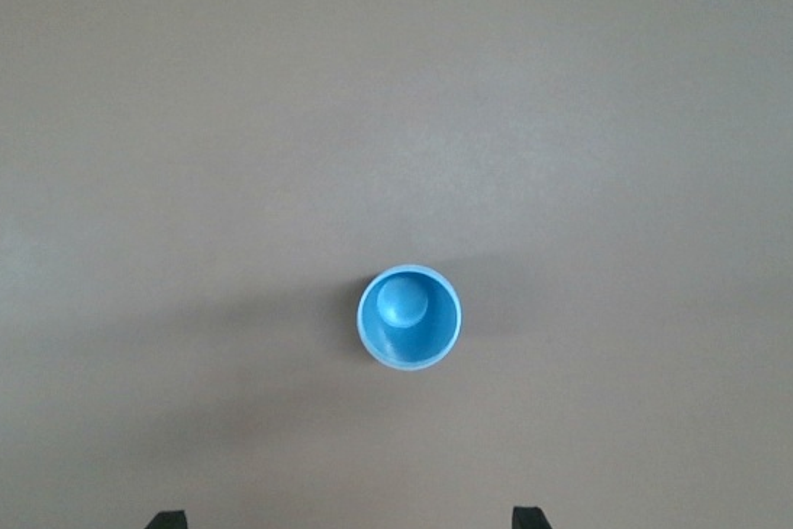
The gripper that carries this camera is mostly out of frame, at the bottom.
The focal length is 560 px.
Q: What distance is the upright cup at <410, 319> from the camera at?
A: 52.1 cm
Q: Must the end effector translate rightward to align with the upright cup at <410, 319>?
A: yep
